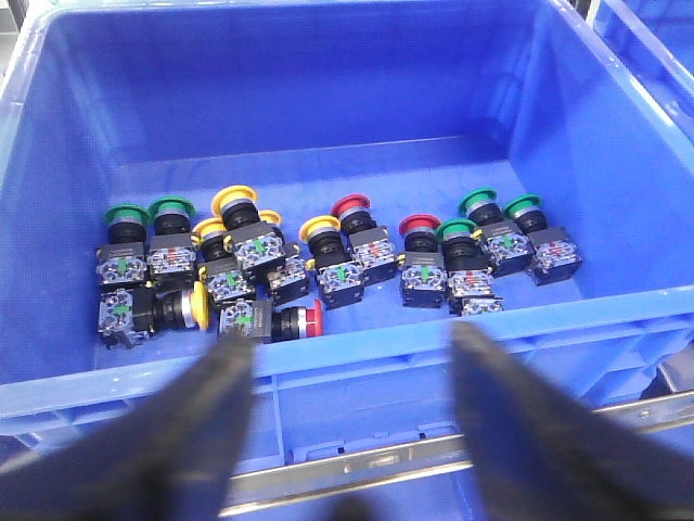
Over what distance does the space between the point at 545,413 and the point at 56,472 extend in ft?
0.20

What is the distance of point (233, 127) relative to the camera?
514 millimetres

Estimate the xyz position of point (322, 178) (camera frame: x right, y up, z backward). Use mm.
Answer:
(-25, 60, -533)

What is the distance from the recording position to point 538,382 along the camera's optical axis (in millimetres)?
85

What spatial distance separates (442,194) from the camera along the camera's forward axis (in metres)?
0.53

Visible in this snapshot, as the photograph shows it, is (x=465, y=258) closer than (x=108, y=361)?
No

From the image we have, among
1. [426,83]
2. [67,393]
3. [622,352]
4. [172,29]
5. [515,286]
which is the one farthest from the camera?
[426,83]

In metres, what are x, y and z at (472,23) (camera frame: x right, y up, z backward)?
(0.111, 0.191, -0.479)

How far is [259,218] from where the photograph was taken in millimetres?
433

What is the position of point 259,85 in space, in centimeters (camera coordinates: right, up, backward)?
(-7.9, 13.8, -48.2)

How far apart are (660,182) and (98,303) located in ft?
1.36

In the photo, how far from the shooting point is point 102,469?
6.1 centimetres

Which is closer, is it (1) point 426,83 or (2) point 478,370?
(2) point 478,370

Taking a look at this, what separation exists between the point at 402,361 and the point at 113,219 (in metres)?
0.29

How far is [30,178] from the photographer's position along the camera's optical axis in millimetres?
329

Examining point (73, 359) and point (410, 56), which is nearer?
point (73, 359)

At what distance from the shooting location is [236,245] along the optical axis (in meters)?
0.41

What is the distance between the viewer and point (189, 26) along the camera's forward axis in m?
0.43

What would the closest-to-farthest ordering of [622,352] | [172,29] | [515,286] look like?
[622,352]
[172,29]
[515,286]

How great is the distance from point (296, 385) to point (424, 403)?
0.362 ft

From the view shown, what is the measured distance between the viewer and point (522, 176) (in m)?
0.54

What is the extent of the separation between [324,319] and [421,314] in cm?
8.0

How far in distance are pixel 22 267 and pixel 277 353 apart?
0.16m
